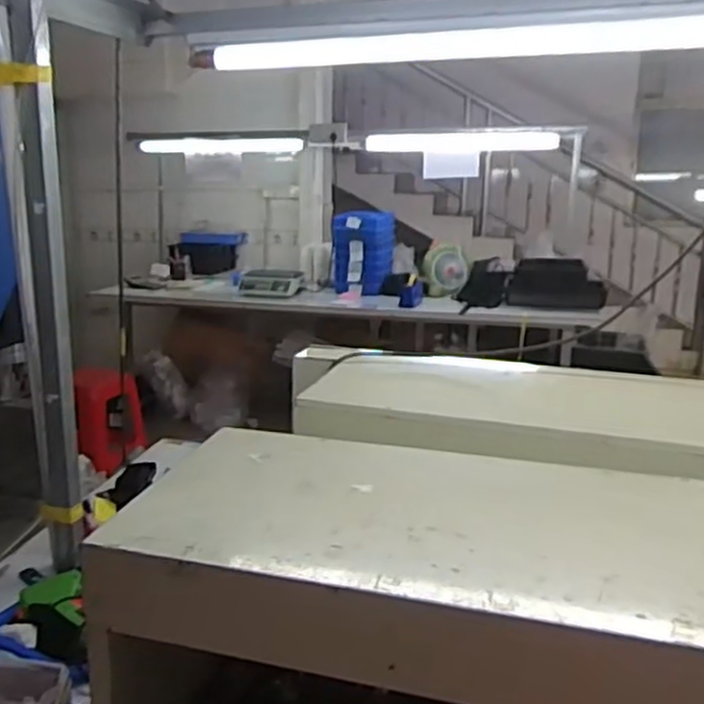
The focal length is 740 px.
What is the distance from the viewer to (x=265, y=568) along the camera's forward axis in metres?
0.52

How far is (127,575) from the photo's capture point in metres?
0.54

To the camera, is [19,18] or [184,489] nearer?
[184,489]

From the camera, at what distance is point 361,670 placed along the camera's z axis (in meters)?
0.51

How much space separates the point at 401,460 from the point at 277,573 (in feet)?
0.78

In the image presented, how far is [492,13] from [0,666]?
0.98 m

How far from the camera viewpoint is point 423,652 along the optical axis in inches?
20.35

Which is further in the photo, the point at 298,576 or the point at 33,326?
the point at 33,326

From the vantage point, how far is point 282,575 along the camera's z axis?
515 millimetres

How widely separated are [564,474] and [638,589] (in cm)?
19.9

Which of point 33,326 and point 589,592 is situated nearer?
point 589,592

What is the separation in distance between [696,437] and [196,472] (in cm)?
52.5

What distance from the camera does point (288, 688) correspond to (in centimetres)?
73.5

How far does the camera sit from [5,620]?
0.85m

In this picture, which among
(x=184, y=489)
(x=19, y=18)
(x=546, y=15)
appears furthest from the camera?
(x=546, y=15)

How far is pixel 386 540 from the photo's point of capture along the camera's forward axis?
22.43 inches

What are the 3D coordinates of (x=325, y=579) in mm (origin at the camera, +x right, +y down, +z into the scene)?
(-20, 156, 513)

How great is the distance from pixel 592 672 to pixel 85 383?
2300mm

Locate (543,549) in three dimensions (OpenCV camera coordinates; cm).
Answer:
(14.0, 14.7, 57.2)

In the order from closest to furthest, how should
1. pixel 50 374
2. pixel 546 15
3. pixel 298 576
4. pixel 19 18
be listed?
pixel 298 576 < pixel 19 18 < pixel 50 374 < pixel 546 15

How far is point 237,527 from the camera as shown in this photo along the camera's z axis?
57.8 cm

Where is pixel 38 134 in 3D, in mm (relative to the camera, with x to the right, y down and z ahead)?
(-363, -252, 826)

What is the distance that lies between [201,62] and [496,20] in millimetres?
426
